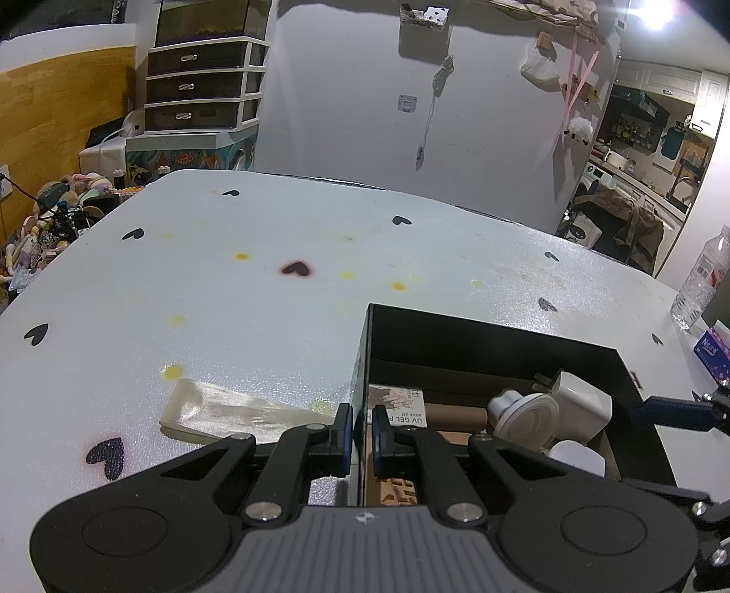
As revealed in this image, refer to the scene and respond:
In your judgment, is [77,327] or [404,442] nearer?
[404,442]

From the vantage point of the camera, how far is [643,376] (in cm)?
31.3

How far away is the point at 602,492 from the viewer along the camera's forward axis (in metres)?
0.053

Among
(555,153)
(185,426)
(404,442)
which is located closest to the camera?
(404,442)

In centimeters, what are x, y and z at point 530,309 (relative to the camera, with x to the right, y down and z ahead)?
(19.3, -2.7, 36.2)

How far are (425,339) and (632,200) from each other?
1.307 metres

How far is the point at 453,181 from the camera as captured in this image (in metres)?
1.066

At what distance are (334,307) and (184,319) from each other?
0.132 meters

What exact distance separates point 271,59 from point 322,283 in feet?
3.324

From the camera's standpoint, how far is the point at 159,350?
0.227 meters

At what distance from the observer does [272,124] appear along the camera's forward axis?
0.979 meters

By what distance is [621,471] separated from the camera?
0.581ft

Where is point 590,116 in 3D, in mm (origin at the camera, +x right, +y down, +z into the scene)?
(783, -748, 800)

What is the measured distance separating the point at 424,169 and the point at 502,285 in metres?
0.829

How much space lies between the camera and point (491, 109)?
0.880m

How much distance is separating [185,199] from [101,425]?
14.76 inches

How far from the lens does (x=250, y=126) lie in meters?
0.901

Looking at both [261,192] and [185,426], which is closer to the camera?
[185,426]

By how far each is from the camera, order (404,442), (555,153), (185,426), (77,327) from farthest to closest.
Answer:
1. (555,153)
2. (77,327)
3. (185,426)
4. (404,442)

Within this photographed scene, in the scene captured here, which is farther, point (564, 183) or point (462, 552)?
point (564, 183)

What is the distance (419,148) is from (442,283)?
0.859 meters

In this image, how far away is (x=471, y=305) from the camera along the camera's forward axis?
341 millimetres

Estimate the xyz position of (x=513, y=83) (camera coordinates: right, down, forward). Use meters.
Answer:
(0.482, -0.806, 0.803)
